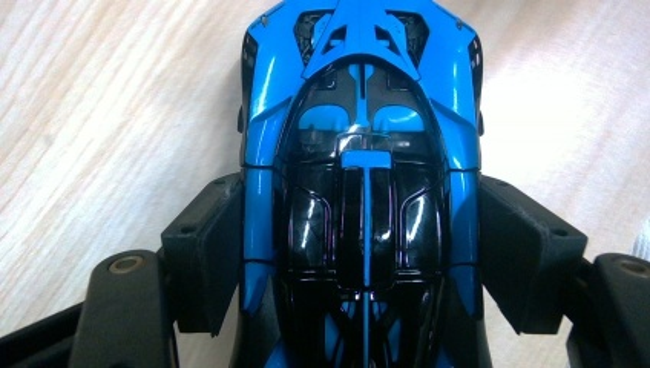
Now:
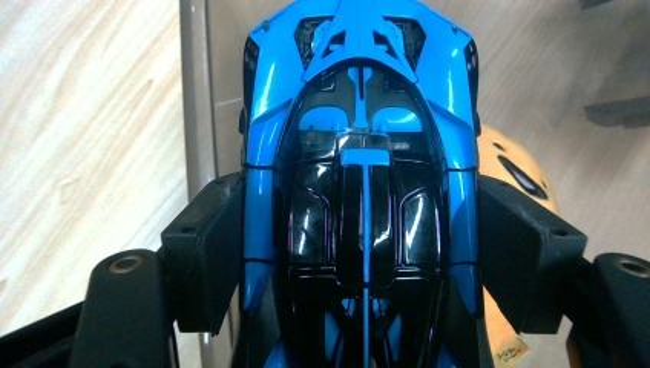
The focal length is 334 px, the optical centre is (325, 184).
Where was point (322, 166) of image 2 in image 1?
moved
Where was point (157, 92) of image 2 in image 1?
out of view
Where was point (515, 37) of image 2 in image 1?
out of view
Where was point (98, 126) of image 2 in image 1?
out of view
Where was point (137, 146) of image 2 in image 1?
out of view
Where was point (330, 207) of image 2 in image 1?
moved
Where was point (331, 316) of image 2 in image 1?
moved
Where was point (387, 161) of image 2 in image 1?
moved
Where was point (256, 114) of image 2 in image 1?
moved
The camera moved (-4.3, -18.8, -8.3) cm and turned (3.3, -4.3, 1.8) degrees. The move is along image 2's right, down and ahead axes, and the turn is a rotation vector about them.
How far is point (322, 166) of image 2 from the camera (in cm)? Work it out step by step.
Same point in image 1: it moved, so can't triangulate
Estimated depth ≈ 8.2 cm
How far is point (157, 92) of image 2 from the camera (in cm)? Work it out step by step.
Same point in image 1: out of view, so can't triangulate
Estimated depth ≈ 25.2 cm
